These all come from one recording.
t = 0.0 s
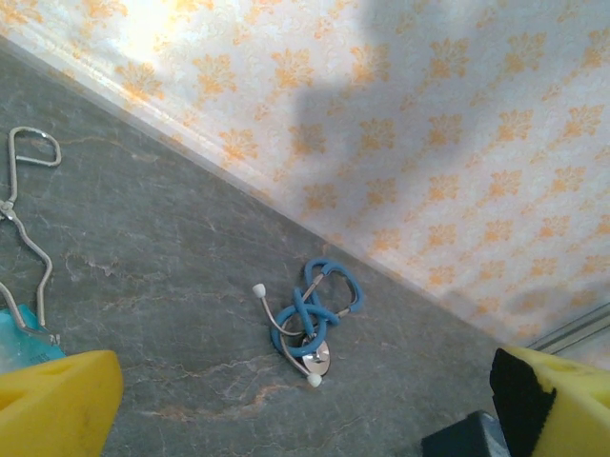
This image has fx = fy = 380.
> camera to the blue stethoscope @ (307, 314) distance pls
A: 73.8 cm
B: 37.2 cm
B: 37.2 cm
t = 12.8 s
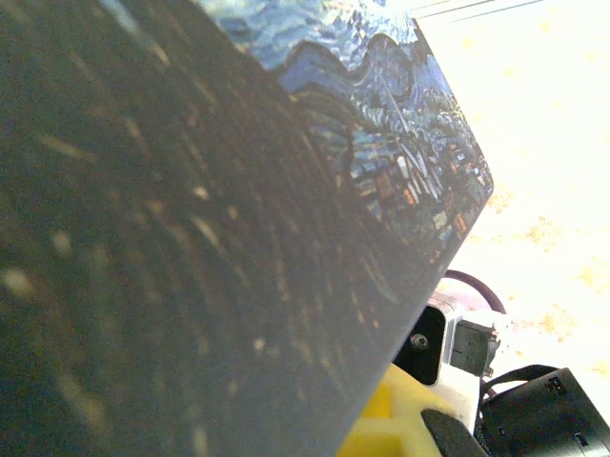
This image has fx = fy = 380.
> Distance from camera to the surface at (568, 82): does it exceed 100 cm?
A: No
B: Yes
A: No
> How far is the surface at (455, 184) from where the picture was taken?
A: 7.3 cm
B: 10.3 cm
B: 10.3 cm
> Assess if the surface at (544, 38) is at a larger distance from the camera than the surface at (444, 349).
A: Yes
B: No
A: Yes
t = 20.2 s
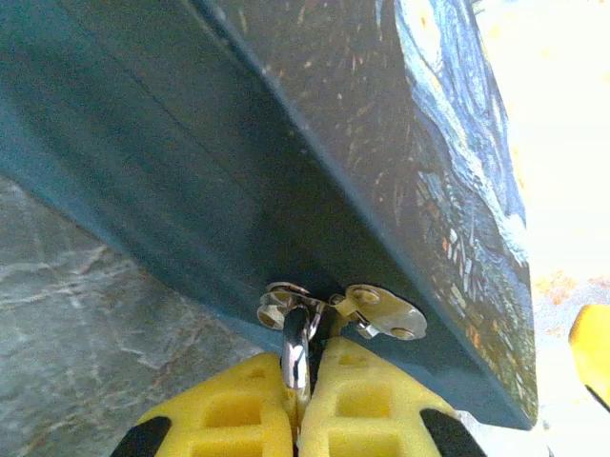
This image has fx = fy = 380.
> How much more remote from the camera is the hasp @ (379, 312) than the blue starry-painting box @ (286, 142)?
2.5 cm
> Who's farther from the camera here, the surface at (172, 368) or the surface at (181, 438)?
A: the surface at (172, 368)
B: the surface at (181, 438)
A: the surface at (172, 368)
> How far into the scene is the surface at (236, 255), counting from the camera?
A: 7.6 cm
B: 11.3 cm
A: 7.6 cm
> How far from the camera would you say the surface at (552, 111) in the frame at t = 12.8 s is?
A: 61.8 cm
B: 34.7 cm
A: 61.8 cm
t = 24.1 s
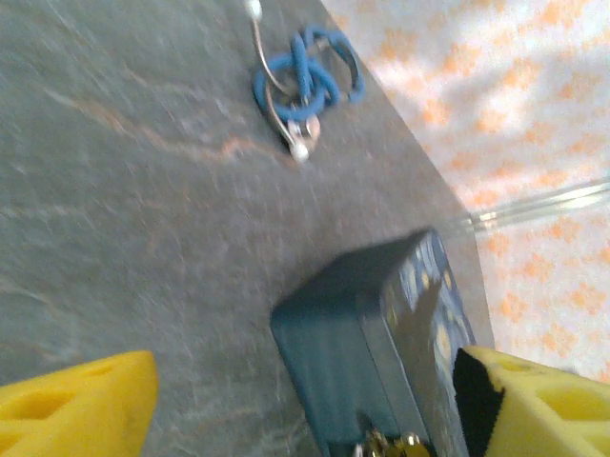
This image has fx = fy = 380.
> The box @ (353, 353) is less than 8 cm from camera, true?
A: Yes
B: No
B: No
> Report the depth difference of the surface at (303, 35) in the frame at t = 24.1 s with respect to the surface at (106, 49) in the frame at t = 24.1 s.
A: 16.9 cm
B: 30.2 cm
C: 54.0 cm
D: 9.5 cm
A: 16.9 cm
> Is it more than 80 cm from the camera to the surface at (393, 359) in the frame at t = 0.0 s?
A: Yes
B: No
B: No
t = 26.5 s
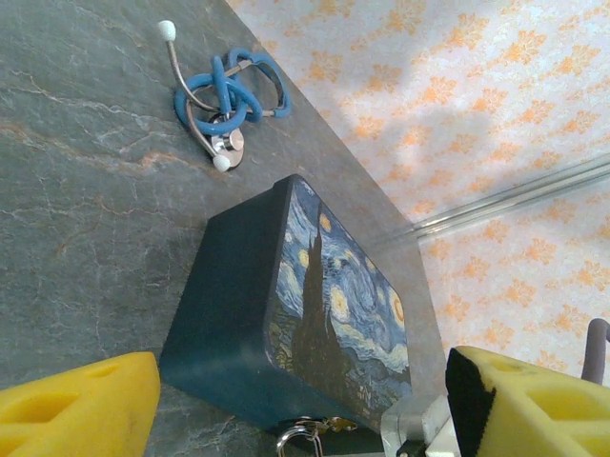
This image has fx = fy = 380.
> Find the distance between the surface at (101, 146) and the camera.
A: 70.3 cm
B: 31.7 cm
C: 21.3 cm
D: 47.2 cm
C: 21.3 cm
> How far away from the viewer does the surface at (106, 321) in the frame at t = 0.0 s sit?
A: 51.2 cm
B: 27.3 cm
B: 27.3 cm
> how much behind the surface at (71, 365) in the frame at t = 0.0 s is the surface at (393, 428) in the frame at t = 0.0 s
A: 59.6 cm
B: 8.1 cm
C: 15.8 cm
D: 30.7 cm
D: 30.7 cm
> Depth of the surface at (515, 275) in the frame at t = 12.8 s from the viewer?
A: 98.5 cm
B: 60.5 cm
B: 60.5 cm
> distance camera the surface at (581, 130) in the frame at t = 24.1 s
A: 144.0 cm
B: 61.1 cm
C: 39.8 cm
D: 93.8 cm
B: 61.1 cm
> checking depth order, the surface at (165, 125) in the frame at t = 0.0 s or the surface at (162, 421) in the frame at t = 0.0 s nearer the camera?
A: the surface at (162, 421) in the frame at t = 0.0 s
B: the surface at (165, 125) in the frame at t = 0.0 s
A: the surface at (162, 421) in the frame at t = 0.0 s
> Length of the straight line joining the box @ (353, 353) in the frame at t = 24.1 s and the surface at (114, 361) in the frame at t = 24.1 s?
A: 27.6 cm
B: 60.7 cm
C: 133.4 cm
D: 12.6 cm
D: 12.6 cm
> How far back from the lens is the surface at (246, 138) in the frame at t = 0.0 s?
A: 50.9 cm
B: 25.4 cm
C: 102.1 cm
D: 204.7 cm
A: 50.9 cm
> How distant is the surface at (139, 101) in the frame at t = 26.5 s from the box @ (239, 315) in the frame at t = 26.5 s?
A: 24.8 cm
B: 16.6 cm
B: 16.6 cm
